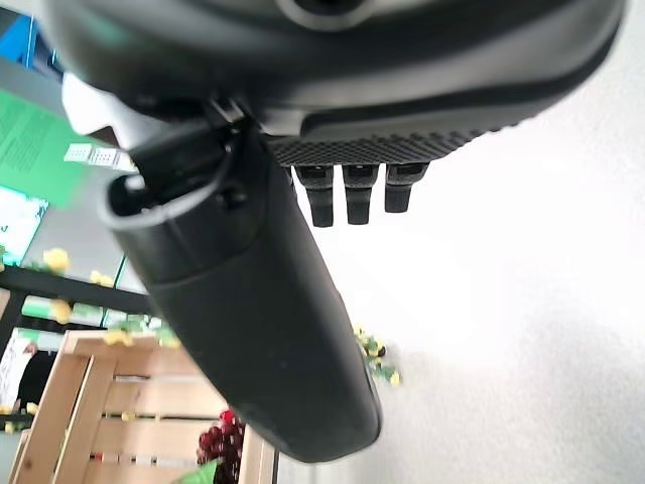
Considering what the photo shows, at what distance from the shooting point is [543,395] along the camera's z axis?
0.534m

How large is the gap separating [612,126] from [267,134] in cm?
79.1

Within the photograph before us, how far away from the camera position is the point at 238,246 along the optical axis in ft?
0.204

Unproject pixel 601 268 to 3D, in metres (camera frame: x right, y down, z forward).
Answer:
(0.485, 0.032, 0.529)

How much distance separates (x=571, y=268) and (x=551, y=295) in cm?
6.1

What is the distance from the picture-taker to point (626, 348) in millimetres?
477

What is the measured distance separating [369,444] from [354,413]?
1.9cm

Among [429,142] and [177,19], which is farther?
[429,142]

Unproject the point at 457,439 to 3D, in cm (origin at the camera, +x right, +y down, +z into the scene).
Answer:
(26.8, 38.1, 61.1)

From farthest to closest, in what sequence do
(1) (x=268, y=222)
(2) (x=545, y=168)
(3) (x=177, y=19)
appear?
(2) (x=545, y=168) → (1) (x=268, y=222) → (3) (x=177, y=19)

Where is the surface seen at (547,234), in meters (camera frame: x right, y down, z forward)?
(0.444, -0.032, 0.604)

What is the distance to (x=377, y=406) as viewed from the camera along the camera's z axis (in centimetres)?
11.3

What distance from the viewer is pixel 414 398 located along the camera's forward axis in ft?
2.287

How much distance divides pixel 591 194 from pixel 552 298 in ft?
0.693

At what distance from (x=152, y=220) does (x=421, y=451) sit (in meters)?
0.778

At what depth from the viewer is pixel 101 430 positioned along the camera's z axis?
0.544 meters

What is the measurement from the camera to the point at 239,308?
0.066 metres

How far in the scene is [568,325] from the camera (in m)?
0.538

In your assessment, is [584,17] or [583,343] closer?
[584,17]

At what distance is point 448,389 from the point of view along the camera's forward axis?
649 mm

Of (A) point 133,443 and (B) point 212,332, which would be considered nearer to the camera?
(B) point 212,332

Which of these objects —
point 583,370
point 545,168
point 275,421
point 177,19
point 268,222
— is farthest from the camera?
point 545,168

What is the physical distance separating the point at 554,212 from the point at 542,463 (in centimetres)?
45.7
